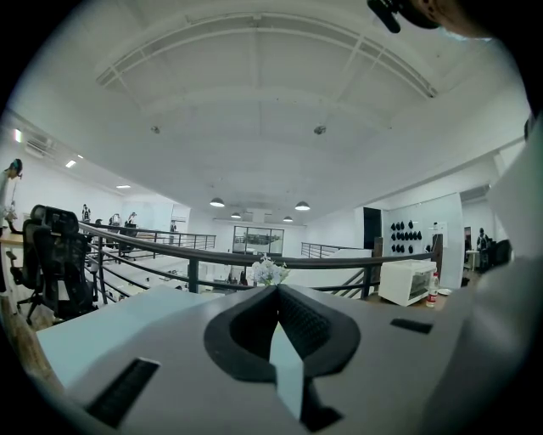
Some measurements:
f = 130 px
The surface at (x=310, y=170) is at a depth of 3.6 m.
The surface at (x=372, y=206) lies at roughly 3.4 m from the camera.
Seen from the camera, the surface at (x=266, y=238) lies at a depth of 6.1 m.
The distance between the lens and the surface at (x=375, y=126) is 1.8 m.
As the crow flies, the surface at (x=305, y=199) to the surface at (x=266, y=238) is 2.6 m.
